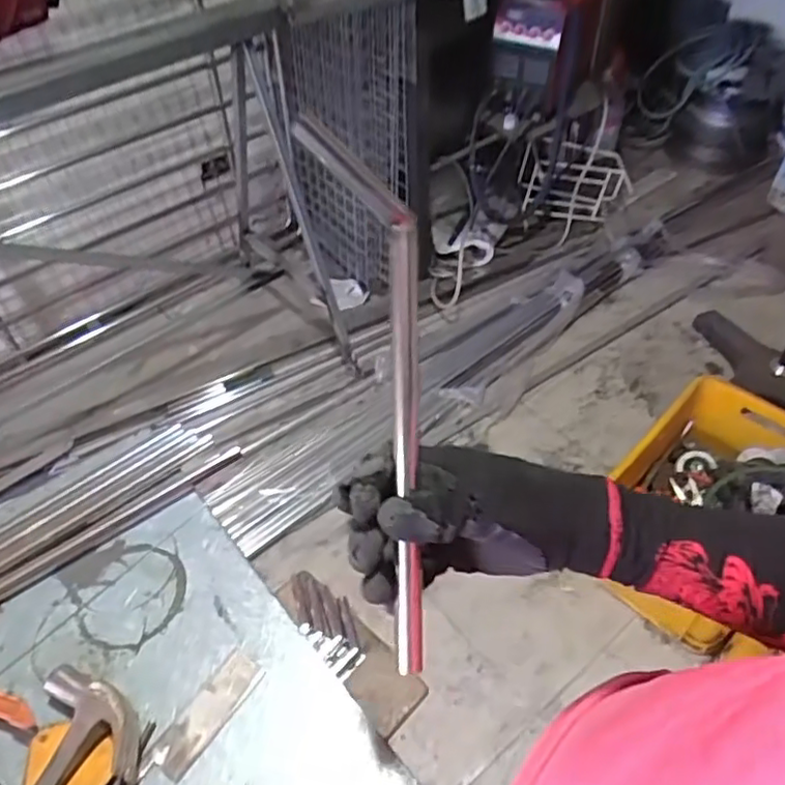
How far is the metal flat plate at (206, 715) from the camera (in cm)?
58.5
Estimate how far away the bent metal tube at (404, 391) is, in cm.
44.6
